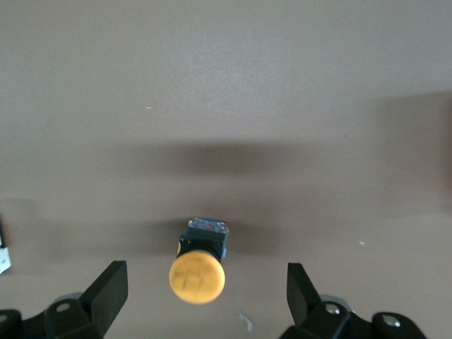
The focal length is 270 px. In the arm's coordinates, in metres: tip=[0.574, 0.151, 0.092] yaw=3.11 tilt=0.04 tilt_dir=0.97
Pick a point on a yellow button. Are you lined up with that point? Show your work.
Yellow button: pixel (196, 273)
Spot straight below the gripper: (216, 225)
Gap right in the image ≈ -0.011 m
Gap up in the image ≈ -0.013 m
Image right, in the arm's axes = (cos(yaw), sin(yaw)) = (cos(3.11), sin(3.11)) = (-1.000, 0.032)
Image up, in the arm's axes = (-sin(yaw), cos(yaw)) = (-0.032, -1.000)
Move = gap right * image right + gap up * image up = -0.011 * (-1.000, 0.032) + (-0.013) * (-0.032, -1.000) = (0.011, 0.013) m
Goal = tip + move = (0.574, 0.151) + (0.011, 0.013) = (0.585, 0.164) m
Length of the move = sqrt(0.011^2 + 0.013^2) = 0.017 m
Lined up (within 0.02 m)? 0.017 < 0.02, so yes
